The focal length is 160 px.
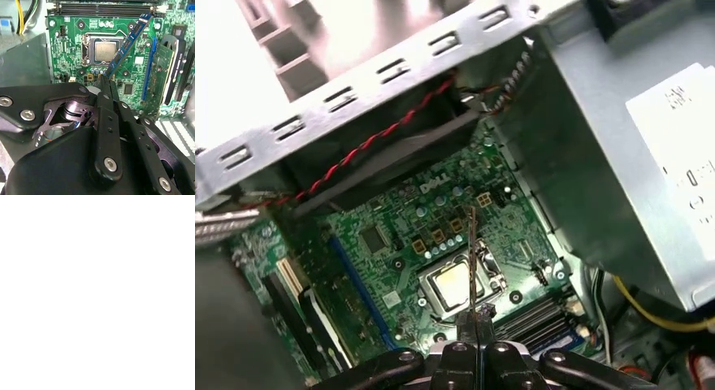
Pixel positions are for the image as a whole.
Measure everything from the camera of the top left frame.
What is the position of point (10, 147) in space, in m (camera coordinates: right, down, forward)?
(-0.037, 0.021, 0.068)

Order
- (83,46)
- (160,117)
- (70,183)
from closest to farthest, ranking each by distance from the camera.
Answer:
(70,183)
(83,46)
(160,117)

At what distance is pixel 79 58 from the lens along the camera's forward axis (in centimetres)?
26.5

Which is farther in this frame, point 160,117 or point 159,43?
point 160,117

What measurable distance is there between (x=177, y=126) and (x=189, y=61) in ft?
0.390

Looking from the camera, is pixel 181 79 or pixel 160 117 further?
pixel 160 117

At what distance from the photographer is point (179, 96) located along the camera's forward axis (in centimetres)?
28.8

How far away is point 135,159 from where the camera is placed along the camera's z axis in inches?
3.30

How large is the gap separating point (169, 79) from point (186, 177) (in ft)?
0.476

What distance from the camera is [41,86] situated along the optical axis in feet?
0.321

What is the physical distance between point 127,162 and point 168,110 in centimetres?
26.4

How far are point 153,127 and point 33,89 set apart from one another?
8.8 centimetres

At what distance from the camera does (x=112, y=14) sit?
0.230m

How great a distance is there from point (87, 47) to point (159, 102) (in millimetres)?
135

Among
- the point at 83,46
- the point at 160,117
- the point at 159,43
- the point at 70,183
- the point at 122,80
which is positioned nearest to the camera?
the point at 70,183

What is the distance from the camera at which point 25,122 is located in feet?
0.227

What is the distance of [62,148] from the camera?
7.0cm

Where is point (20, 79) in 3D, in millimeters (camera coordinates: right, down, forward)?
(-84, -19, 173)

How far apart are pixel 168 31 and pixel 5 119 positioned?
0.254m

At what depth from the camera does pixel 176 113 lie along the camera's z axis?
1.042 ft

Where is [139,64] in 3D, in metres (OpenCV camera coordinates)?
(0.071, -0.055, 0.270)

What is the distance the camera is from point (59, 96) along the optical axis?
0.098 metres

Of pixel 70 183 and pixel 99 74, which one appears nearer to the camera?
pixel 70 183
